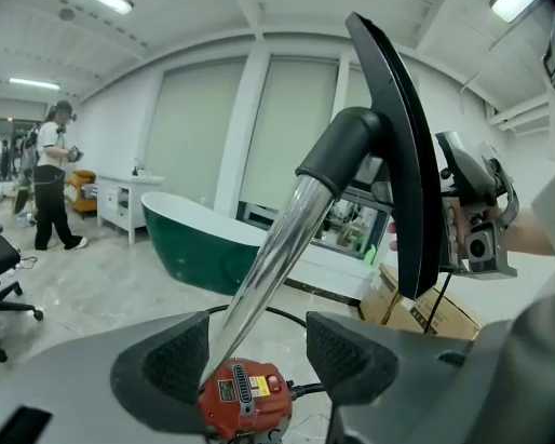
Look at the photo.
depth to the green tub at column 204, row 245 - 42.0 inches
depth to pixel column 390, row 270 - 47.6 inches
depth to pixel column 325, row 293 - 62.4 inches
